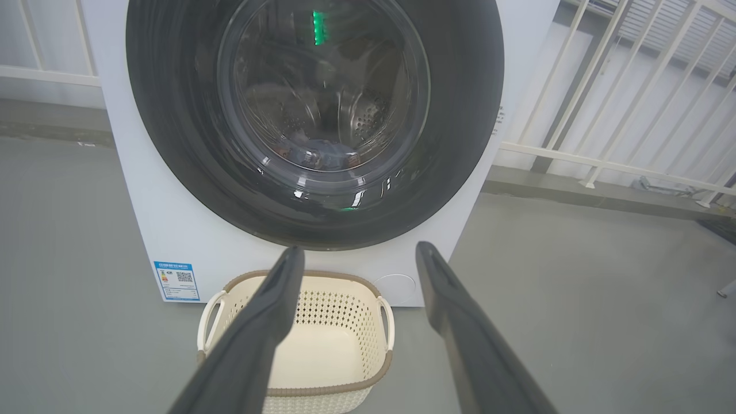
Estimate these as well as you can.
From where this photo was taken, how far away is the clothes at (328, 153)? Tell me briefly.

From the lens, the clothes at (328, 153) is about 47.1 cm away.

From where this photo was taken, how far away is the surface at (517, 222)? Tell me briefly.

From the lens, the surface at (517, 222) is about 113.3 cm away.

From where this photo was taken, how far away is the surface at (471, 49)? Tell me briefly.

From the lens, the surface at (471, 49) is about 34.8 cm away.

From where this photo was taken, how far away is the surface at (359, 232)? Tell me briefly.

From the lens, the surface at (359, 232) is about 46.0 cm away.

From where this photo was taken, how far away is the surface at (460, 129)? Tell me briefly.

From the lens, the surface at (460, 129) is about 39.9 cm away.

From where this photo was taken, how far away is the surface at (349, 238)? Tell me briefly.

From the lens, the surface at (349, 238) is about 46.5 cm away.

